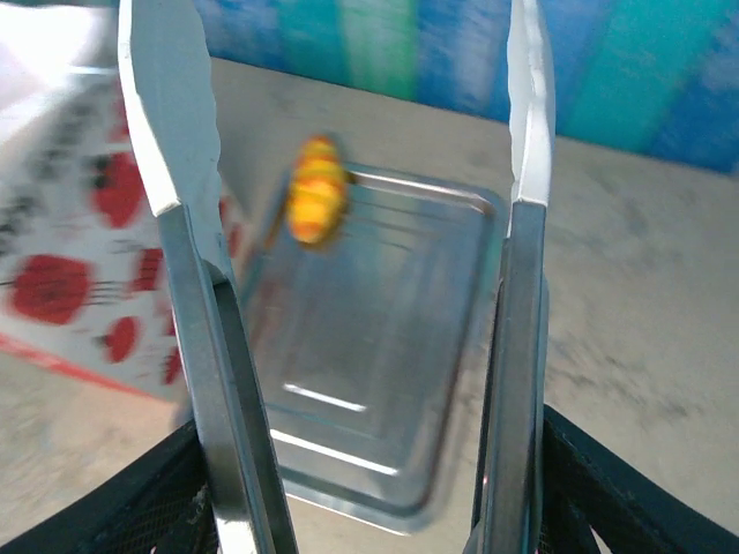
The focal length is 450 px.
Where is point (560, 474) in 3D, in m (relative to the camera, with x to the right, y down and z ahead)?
(0.028, 0.030, 0.067)

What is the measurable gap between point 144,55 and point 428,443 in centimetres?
37.5

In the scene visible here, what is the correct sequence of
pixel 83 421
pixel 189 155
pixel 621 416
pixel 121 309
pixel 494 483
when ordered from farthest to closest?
pixel 83 421 > pixel 621 416 > pixel 121 309 > pixel 189 155 > pixel 494 483

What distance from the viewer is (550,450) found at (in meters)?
0.07

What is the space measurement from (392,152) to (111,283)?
1.137ft

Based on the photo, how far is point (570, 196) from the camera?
0.50 m

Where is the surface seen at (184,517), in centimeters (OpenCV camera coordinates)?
(-2.7, 3.5, 6.4)

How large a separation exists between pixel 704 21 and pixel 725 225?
20.1 cm

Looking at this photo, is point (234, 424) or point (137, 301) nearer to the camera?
point (234, 424)

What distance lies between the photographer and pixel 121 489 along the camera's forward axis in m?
0.06

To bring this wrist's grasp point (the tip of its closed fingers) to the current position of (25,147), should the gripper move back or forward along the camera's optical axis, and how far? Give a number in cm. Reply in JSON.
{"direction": "forward", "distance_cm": 15.1}

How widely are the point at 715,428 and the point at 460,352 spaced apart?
0.736 ft

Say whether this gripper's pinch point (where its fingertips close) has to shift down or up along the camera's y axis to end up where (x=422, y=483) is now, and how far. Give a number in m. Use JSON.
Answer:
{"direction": "down", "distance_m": 0.148}

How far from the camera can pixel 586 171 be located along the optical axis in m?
0.51

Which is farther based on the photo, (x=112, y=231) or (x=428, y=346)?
(x=428, y=346)

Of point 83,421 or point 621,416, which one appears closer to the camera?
point 621,416

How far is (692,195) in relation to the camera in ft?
1.59

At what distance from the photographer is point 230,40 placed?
0.64 meters

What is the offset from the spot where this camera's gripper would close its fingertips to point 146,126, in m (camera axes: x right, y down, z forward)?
(-0.050, -0.065, 0.002)

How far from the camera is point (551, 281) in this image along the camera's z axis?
1.509ft

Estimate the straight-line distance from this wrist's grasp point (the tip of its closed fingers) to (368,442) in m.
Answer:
0.34

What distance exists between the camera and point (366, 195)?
1.725ft

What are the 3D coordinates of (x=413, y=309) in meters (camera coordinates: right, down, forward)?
(0.045, 0.036, 0.459)

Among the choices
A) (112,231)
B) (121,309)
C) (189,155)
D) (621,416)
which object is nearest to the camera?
(189,155)

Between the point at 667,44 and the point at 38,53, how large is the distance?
0.54 meters

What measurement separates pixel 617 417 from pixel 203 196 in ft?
1.37

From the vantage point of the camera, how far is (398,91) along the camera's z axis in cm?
59.9
